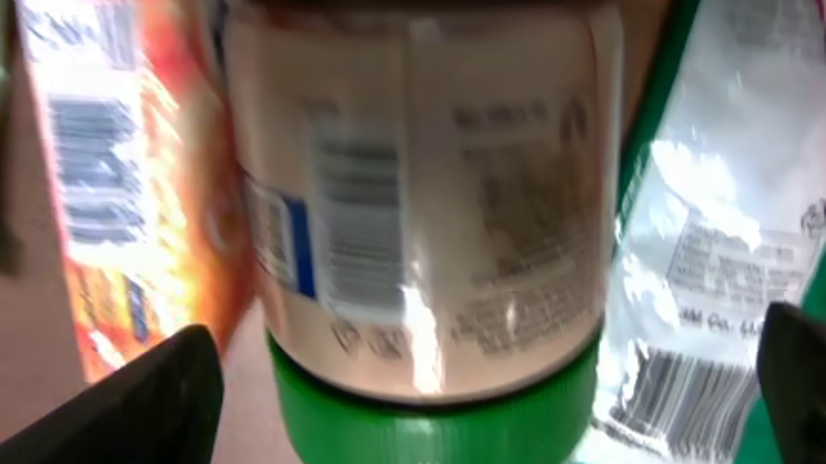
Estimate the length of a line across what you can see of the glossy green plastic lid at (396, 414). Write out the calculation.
Actual size ≈ 5.5 cm
Edge pixels: (282, 412), (589, 419)
Size in pixels = √((589 − 282)² + (419 − 412)²) = 307 px
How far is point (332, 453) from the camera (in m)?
0.103
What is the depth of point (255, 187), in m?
0.093
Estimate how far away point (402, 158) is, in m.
0.080
